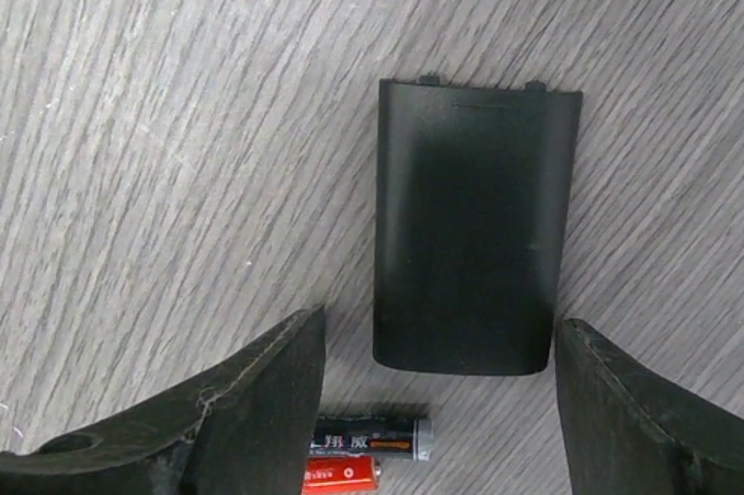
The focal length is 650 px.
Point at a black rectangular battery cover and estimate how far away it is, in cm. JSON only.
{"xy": [476, 150], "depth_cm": 12.4}
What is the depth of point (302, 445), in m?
0.126
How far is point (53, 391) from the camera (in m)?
0.160
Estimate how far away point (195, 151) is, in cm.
13.4
